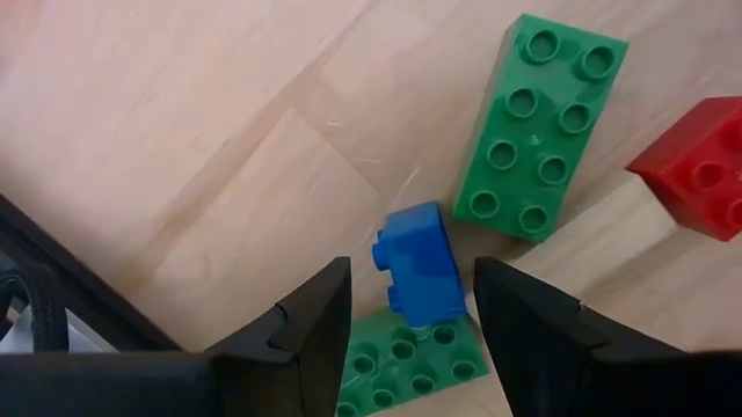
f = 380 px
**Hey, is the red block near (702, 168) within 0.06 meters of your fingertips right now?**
No.

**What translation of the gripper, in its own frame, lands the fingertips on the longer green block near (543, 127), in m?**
right by 0.041, then up by 0.041, then forward by 0.018

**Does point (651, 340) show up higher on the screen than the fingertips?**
No.

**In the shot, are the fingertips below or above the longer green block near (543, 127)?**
Below.

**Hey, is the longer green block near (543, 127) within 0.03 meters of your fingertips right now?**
No.

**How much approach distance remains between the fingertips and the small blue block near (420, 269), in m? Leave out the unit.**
0.007

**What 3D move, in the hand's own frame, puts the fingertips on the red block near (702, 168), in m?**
right by 0.088, then up by 0.030, then forward by 0.012

